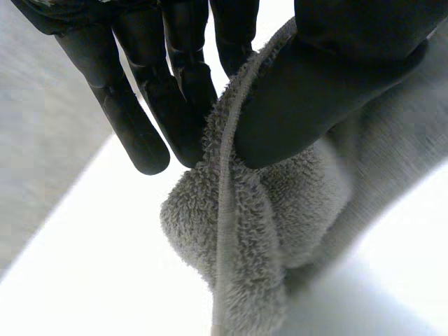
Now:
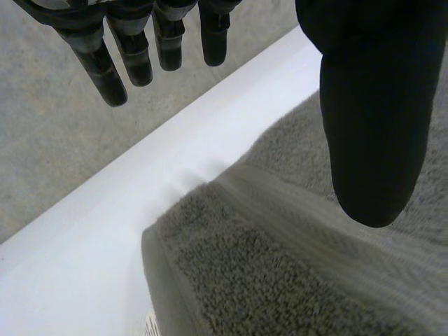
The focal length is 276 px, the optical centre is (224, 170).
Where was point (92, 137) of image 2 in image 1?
[40, 183]
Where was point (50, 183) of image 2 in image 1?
[16, 231]
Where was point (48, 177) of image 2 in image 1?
[13, 226]
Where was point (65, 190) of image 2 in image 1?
[31, 231]
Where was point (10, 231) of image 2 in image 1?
out of view
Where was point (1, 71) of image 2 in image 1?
out of view
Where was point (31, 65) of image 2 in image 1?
out of view
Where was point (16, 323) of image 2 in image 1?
out of view
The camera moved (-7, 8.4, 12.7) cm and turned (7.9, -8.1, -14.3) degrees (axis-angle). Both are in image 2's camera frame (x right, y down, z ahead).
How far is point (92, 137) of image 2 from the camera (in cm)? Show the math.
Match in image 1: (40, 183)
Lens distortion: small
Corrected for the turn = (40, 183) rotated by (-7.9, 8.1, 14.3) degrees = (89, 181)
Shift in y = 181 - 137 = 44 px
Pixels from centre = 181 - 170 = 11 px
Depth = (focal length * move down - pixels from centre * move ahead) / shift = (276 * 8.4 - 11 * 12.7) / 44 = (2318.4 - 139.7) / 44 = 2178.7 / 44 = 49.5 cm
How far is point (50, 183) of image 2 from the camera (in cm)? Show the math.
Match in image 1: (16, 231)
Lens distortion: small
Corrected for the turn = (16, 231) rotated by (-7.9, 8.1, 14.3) degrees = (55, 218)
Shift in y = 218 - 183 = 35 px
Pixels from centre = 218 - 170 = 48 px
Depth = (focal length * move down - pixels from centre * move ahead) / shift = (276 * 8.4 - 48 * 12.7) / 35 = (2318.4 - 609.6) / 35 = 1708.8 / 35 = 48.8 cm
